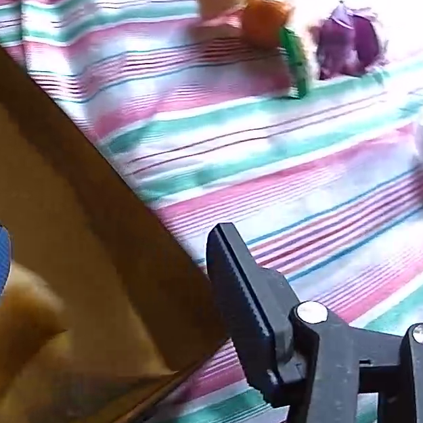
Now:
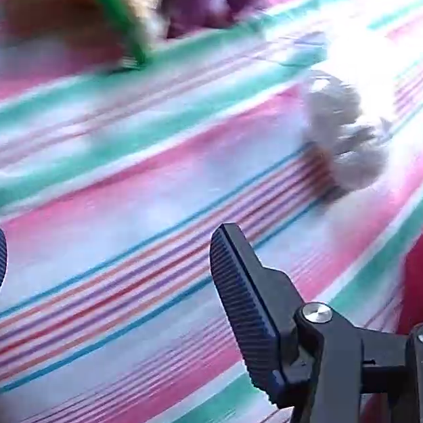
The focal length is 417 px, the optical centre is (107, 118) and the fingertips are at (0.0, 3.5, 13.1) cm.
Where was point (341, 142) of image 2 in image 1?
out of view
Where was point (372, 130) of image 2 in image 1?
out of view
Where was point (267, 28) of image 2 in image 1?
[386, 80]
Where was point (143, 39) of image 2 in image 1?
[308, 76]
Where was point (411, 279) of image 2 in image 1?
out of view
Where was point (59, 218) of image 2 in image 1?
[251, 194]
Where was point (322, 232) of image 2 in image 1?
out of view
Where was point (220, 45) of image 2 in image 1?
[355, 88]
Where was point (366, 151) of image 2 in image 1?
out of view
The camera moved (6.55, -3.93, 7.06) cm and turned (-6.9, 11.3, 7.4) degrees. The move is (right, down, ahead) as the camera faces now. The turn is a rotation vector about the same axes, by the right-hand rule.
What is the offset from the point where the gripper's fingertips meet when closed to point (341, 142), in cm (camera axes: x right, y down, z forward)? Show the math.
Same point in image 1: out of view, so can't triangulate
Depth by eye ≈ 19.8 cm
Right of the camera ≈ 12.6 cm
Down from the camera ≈ 1.2 cm
Offset = (right, down, depth) - fingertips = (12.6, 1.2, 19.8) - (0.0, 3.5, 13.1) = (12.6, -2.3, 6.7) cm
Is that point where the fingertips would close? no
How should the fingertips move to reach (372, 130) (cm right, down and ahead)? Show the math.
Same point in image 1: out of view, so can't triangulate
Depth by eye ≈ 19.5 cm
Right of the camera ≈ 14.5 cm
Down from the camera ≈ 0.7 cm
Offset = (right, down, depth) - fingertips = (14.5, 0.7, 19.5) - (0.0, 3.5, 13.1) = (14.5, -2.8, 6.4) cm
Is that point where the fingertips would close? no
